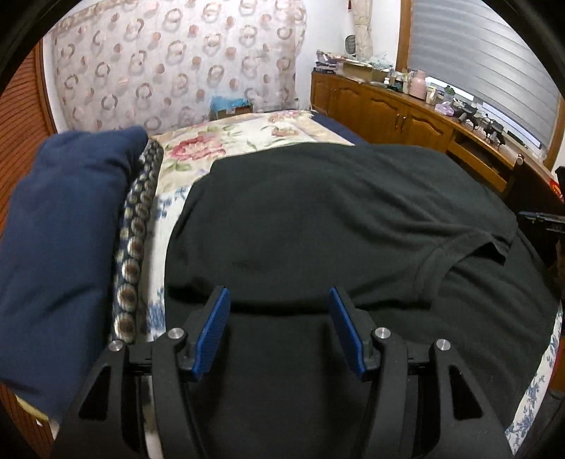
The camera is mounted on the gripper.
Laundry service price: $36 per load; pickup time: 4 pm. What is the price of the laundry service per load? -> $36 per load
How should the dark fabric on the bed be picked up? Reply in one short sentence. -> Pinch it gently by an edge and lift slowly so it doesn't bunch up.
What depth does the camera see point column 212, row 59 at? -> 130.1cm
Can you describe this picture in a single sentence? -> A black gripper with blue-tipped fingers is positioned over a dark garment spread on a bed, with a wooden cabinet and a window behind it.
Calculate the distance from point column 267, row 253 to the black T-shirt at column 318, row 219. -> 5.8cm
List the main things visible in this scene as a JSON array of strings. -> ["dark garment", "floral bed cover", "navy blue fabric", "patterned curtain", "wooden cabinet", "window blind", "black gripper with blue fingertips"]
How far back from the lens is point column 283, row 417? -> 9.0cm
